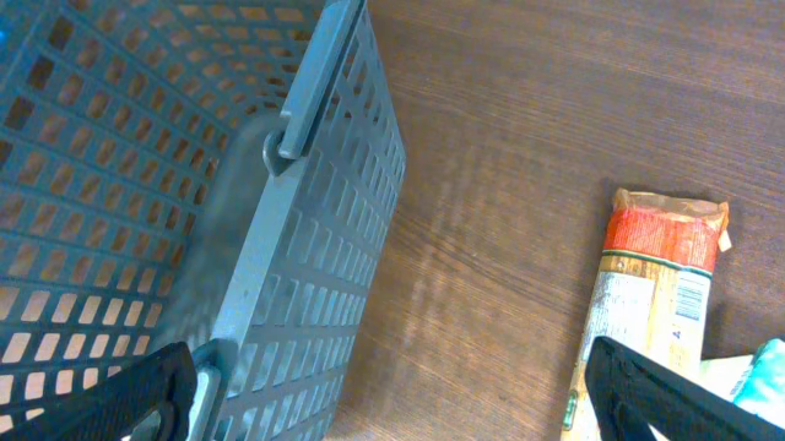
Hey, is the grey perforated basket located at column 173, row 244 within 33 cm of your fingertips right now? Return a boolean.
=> false
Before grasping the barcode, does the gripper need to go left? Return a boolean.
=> false
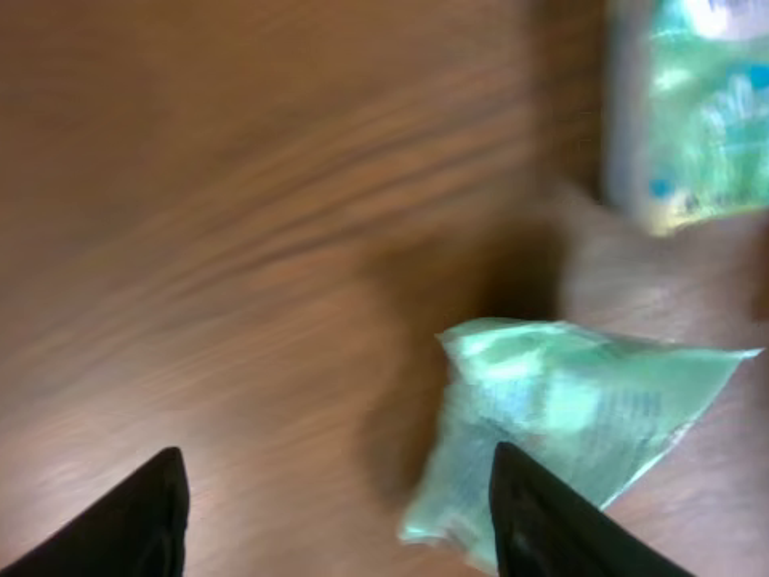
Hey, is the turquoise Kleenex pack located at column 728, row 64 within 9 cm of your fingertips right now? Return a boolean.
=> false
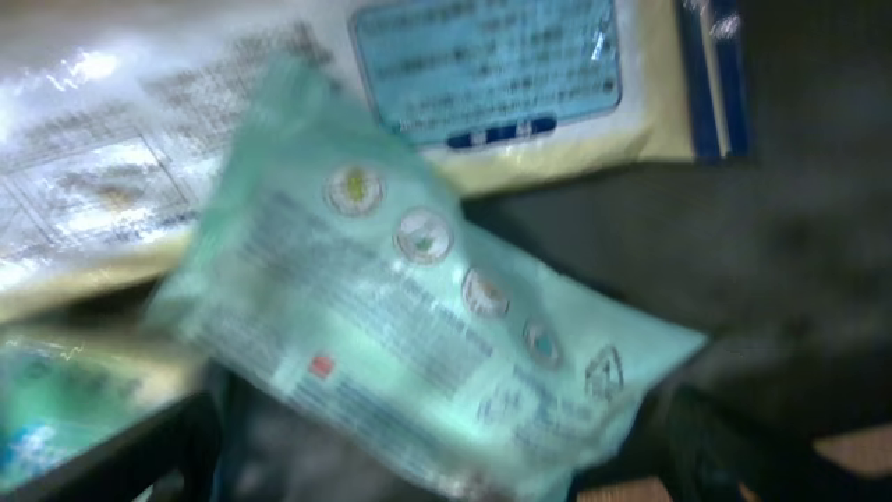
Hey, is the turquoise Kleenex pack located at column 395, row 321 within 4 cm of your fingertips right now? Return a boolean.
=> true
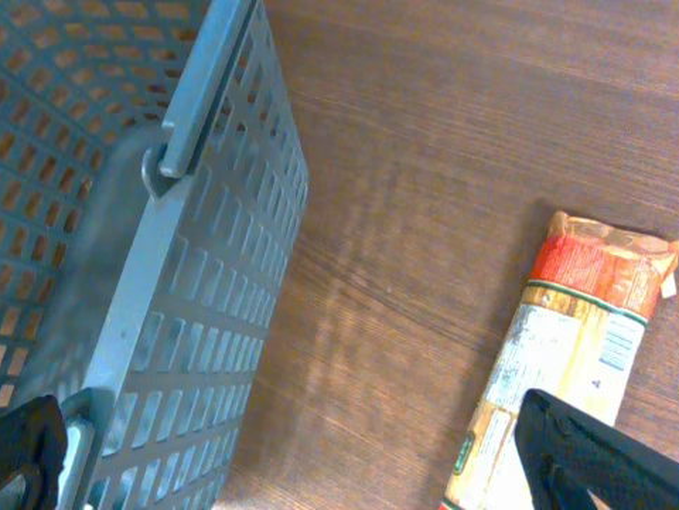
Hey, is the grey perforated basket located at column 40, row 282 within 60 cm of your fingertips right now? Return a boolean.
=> true
